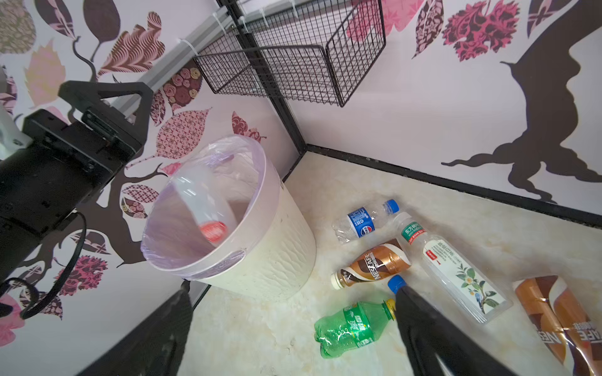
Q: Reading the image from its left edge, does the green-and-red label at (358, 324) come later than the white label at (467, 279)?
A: no
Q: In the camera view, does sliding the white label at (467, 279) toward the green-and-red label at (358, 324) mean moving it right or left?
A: left
